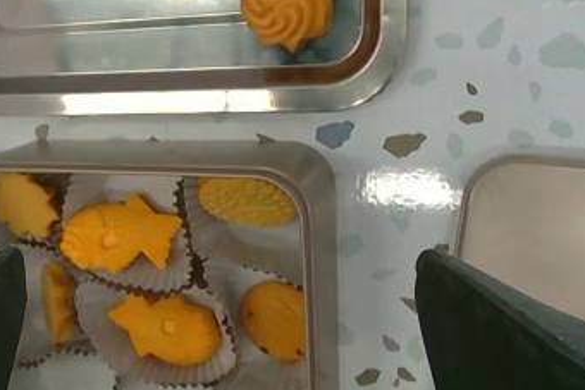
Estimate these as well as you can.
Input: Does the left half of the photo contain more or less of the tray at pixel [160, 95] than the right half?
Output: more
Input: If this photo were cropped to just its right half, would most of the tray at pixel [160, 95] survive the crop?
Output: no
